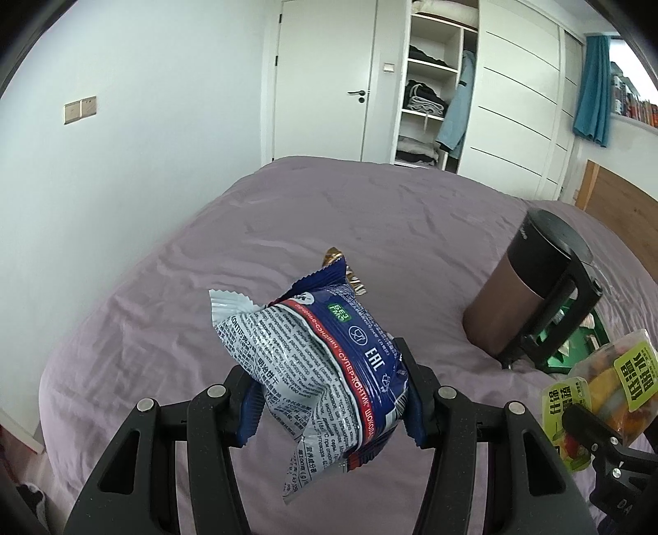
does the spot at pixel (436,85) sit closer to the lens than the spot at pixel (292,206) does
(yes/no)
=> no
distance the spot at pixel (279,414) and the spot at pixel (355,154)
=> 2.192 m
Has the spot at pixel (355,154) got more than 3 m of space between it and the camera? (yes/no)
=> no
